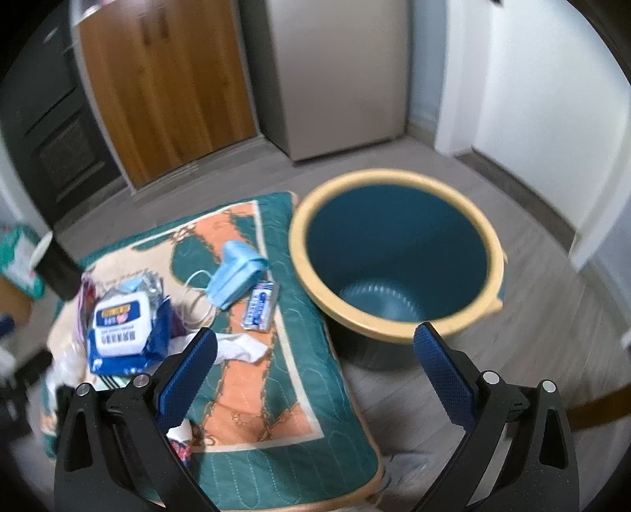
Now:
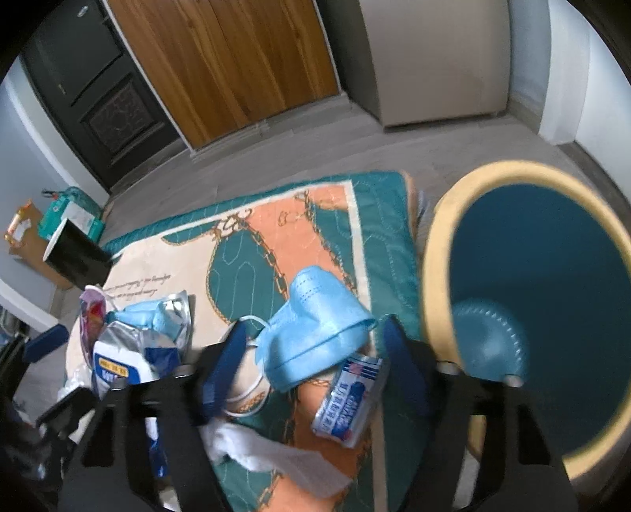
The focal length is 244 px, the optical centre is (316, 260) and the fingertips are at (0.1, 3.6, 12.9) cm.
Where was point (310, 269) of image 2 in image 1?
[233, 241]
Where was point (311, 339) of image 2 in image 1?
[234, 268]
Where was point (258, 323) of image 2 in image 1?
[206, 274]
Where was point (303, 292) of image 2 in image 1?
[228, 249]
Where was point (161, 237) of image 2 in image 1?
[130, 248]
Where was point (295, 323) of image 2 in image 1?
[226, 267]
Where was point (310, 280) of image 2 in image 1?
[232, 243]
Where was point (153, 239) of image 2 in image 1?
[124, 250]
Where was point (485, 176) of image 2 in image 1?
[335, 183]
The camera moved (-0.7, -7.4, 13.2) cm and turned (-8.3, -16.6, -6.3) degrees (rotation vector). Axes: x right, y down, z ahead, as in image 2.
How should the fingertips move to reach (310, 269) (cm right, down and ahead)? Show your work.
Same point in image 1: (233, 241)
Lens distortion: small
With the camera's turn undone = (233, 241) rotated by (8.3, 16.6, 6.3) degrees = (310, 202)
Shift in y = 202 − 269 = -67 px
Pixels from centre = 202 − 260 = -58 px
Depth = (focal length × move down − pixels from centre × move ahead) / shift = (244 × (-7.4) − (-58) × 13.2) / (-67) = (-1805.6 − (-765.6)) / (-67) = -1040 / (-67) = 15.5 cm
Right of the camera = (x − centre x) × depth / focal length = (310 − 316) × 15.5 / 244 = -0.4 cm
Down from the camera = (y − centre y) × depth / focal length = (269 − 260) × 15.5 / 244 = 0.6 cm
From the fingertips = (right, down, depth) − fingertips = (-0.4, 0.6, 15.5) − (0.1, 3.6, 12.9) = (-0.5, -3.0, 2.6) cm
Is that point where the fingertips would close? no
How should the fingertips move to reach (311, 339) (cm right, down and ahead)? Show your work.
Same point in image 1: (234, 268)
Lens distortion: small
With the camera's turn undone = (234, 268) rotated by (8.3, 16.6, 6.3) degrees = (309, 228)
Shift in y = 228 − 339 = -111 px
Pixels from centre = 228 − 260 = -32 px
Depth = (focal length × move down − pixels from centre × move ahead) / shift = (244 × (-7.4) − (-32) × 13.2) / (-111) = (-1805.6 − (-422.4)) / (-111) = -1383.2 / (-111) = 12.5 cm
Right of the camera ≈ -0.2 cm
Down from the camera ≈ 4.2 cm
From the fingertips = (right, down, depth) − fingertips = (-0.2, 4.2, 12.5) − (0.1, 3.6, 12.9) = (-0.3, 0.6, -0.4) cm
Is that point where the fingertips would close? yes
